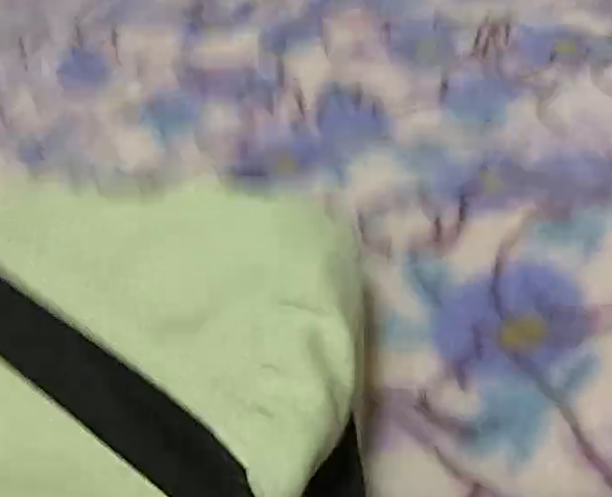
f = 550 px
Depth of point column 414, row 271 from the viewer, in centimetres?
19.6 centimetres
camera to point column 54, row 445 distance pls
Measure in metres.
0.141 metres
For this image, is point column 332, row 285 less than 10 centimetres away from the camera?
no
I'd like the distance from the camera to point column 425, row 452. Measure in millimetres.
150 millimetres
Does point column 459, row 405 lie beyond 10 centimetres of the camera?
yes
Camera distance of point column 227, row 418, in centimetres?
13.3 centimetres
